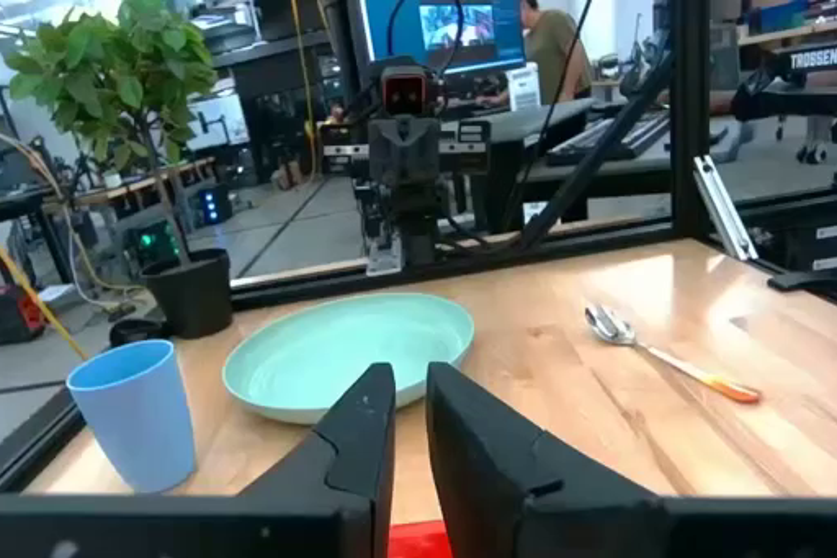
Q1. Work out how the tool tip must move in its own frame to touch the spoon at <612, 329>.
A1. In the gripper's frame, the offset from the fingertips to the spoon at <612, 329> is 22.1 cm to the right, 13.7 cm down and 35.3 cm forward.

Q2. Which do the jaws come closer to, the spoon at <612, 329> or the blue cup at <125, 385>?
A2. The hand is nearer to either the spoon at <612, 329> or the blue cup at <125, 385>, and that one is the blue cup.

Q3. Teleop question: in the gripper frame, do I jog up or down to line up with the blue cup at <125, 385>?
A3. To aim directly at the blue cup at <125, 385>, the end effector must shift, in its own frame, down.

